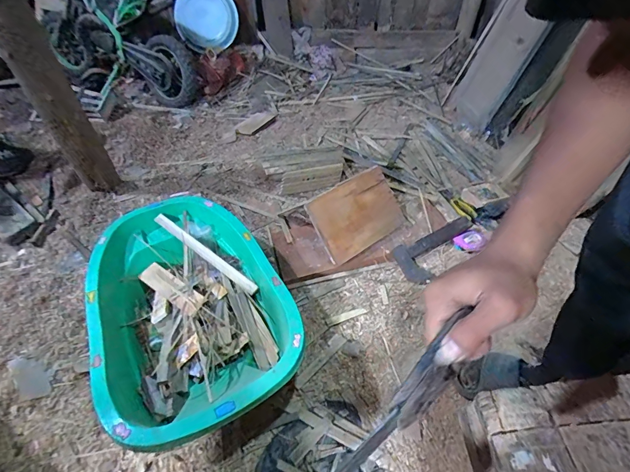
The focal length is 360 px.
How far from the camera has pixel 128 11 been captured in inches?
66.44

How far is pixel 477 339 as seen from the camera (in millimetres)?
260

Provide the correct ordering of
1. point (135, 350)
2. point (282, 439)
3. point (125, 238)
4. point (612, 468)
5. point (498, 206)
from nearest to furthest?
point (612, 468) → point (282, 439) → point (135, 350) → point (125, 238) → point (498, 206)

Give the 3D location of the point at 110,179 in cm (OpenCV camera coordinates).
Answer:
(-79.5, -21.9, 141.1)

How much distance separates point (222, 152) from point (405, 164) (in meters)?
0.801

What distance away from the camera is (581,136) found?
312 mm

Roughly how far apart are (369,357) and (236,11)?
2.279 m

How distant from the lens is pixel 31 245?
1.256 meters

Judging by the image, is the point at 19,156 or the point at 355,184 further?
the point at 19,156

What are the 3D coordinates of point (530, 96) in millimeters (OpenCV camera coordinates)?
(793, -513, 1336)

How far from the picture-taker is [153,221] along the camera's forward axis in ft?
3.527

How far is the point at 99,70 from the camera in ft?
6.742

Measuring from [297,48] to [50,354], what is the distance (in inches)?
85.16

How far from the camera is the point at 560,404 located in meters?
0.285

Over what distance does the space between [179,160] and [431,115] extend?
1.206 metres

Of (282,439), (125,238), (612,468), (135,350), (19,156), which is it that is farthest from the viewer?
(19,156)

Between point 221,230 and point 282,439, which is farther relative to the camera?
point 221,230

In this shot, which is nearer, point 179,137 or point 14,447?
point 14,447

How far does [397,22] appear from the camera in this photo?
2310mm

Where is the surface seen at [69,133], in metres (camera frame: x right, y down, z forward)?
(-0.860, -0.359, 1.269)

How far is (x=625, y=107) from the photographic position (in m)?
0.313

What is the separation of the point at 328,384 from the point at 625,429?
0.648 metres

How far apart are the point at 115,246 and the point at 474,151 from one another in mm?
1336
